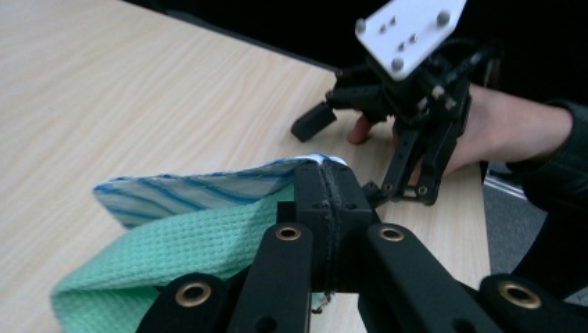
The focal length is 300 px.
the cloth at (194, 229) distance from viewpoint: 11.5 centimetres
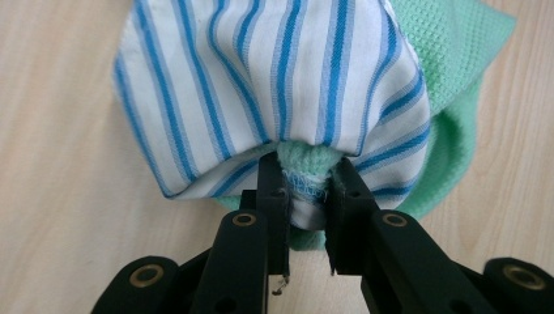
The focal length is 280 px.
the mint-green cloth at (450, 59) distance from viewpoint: 9.4 centimetres
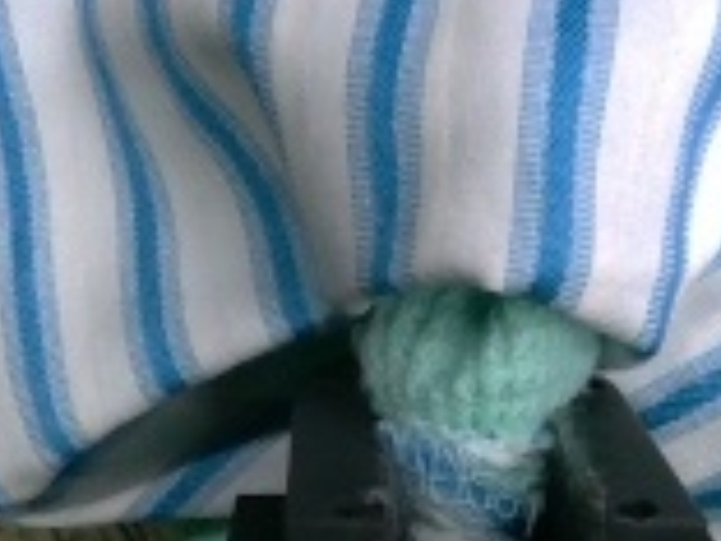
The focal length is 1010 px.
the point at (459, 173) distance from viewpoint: 7.9 centimetres
